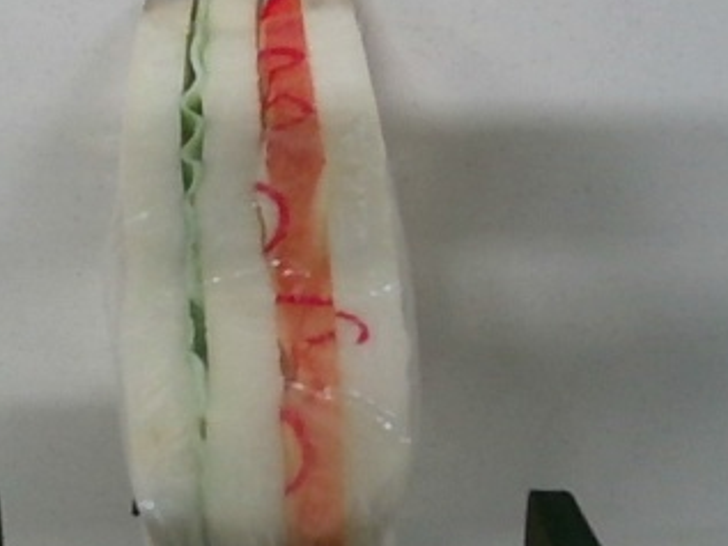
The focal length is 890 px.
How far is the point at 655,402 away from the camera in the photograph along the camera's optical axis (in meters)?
0.236

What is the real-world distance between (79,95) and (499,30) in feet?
0.322

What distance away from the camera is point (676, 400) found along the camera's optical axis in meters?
0.236

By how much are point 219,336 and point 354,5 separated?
3.50 inches

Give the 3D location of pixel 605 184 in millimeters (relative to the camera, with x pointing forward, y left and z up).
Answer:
(216, -58, 22)

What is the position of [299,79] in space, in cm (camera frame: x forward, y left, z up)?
(18.0, 1.3, 4.0)

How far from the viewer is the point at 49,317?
0.717 ft

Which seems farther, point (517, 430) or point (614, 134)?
point (517, 430)

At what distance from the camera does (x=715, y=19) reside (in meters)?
0.205

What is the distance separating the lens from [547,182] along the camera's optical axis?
8.47 inches

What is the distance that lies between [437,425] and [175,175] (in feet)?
0.336

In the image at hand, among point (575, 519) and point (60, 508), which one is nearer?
point (575, 519)

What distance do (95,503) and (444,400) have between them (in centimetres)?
9.5

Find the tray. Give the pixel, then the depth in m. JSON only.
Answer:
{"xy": [701, 1], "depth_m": 0.204}

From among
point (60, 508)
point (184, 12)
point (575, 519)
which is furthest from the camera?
point (60, 508)

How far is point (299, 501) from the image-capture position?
138 mm

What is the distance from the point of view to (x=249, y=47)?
18.5cm

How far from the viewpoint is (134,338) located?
0.153 metres

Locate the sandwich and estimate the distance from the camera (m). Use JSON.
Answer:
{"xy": [260, 370], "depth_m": 0.148}
